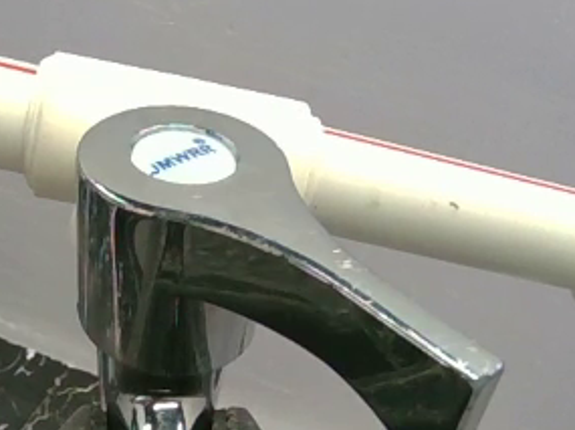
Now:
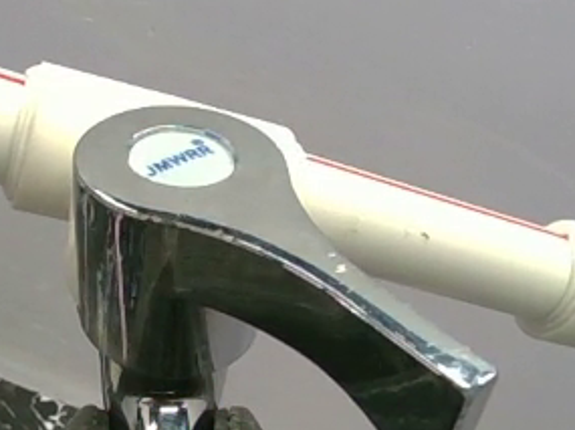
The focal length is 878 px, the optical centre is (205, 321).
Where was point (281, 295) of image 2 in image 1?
moved
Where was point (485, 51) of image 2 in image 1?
out of view
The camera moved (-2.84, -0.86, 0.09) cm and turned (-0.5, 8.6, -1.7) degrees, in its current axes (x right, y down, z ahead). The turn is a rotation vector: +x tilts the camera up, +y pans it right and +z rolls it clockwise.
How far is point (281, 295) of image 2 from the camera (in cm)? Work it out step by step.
In image 1: it moved, so can't triangulate
Estimated depth: about 10.9 cm
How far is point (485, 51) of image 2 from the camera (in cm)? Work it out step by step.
In image 1: out of view, so can't triangulate
Estimated depth: about 53.8 cm
